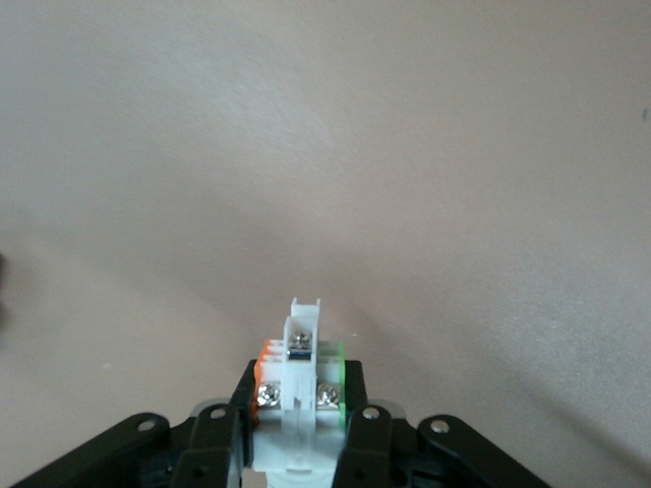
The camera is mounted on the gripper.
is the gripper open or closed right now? it looks closed around the white plastic piece.
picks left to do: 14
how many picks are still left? there are 14 picks left.
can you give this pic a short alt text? black gripper with a white plastic piece over a plain pale surface
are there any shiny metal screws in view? yes, there are some shiny metal screws in view.
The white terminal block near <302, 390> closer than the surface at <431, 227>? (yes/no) Yes.
